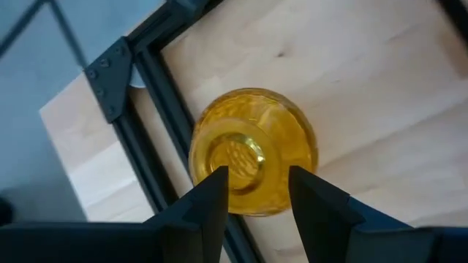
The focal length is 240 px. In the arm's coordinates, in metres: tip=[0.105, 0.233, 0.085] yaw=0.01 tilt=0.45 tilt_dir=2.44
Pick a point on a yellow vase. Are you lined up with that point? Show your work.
Yellow vase: pixel (251, 152)
Going straight down, the gripper lands at: (257, 175)
Offset right in the image: about -0.003 m
Offset up in the image: about 0.011 m
Image right, in the arm's axes = (cos(yaw), sin(yaw)) = (cos(0.01), sin(0.01)) = (1.000, 0.010)
Image up, in the arm's axes = (-sin(yaw), cos(yaw)) = (-0.010, 1.000)
Move = offset right * image right + offset up * image up = -0.003 * (1.000, 0.010) + 0.011 * (-0.010, 1.000) = (-0.003, 0.011) m
Goal = tip + move = (0.105, 0.233) + (-0.003, 0.011) = (0.102, 0.244) m
Distance to move = sqrt((-0.003)^2 + 0.011^2) = 0.011 m
Lined up (within 0.02 m)? 0.011 < 0.02, so yes
